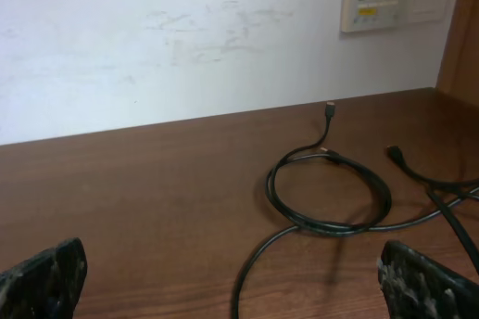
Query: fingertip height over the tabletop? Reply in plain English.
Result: The tips are 17.1 cm up.
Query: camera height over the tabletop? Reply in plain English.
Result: The camera is at 24.8 cm.
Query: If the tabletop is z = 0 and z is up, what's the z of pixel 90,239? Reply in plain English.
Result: It's 0.0 cm up.
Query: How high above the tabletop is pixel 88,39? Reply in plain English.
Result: Its height is 17.4 cm.
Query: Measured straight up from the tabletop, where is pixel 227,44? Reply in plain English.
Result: Its height is 14.0 cm.
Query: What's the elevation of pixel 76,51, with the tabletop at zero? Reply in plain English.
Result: It's 15.7 cm up.
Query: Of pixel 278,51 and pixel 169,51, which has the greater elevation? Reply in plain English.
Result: It's pixel 169,51.
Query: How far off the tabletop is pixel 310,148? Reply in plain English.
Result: It's 0.0 cm up.
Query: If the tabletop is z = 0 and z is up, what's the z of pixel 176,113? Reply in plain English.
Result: It's 1.5 cm up.
